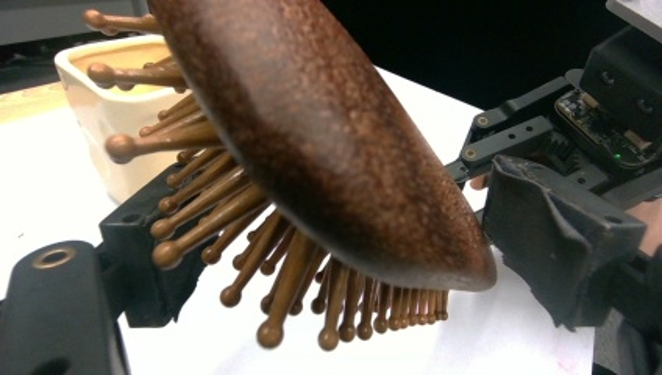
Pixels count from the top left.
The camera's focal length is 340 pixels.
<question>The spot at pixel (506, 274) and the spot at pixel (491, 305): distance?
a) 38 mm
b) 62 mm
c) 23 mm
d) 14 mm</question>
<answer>a) 38 mm</answer>
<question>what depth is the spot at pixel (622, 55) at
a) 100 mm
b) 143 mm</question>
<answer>b) 143 mm</answer>
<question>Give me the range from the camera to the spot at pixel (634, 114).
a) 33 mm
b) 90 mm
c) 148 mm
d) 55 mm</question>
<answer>c) 148 mm</answer>
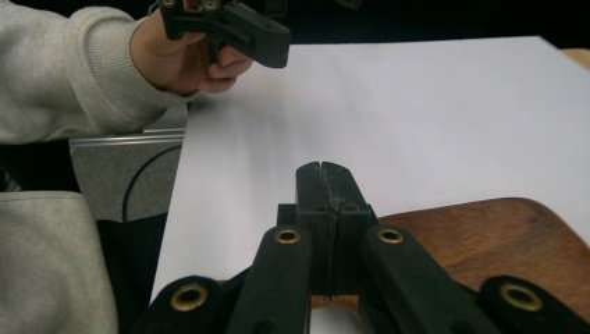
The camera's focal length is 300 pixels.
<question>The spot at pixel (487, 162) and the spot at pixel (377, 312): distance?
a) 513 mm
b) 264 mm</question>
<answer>b) 264 mm</answer>
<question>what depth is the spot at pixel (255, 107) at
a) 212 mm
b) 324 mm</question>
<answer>b) 324 mm</answer>
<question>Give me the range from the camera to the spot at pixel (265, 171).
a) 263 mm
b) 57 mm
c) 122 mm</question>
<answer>a) 263 mm</answer>
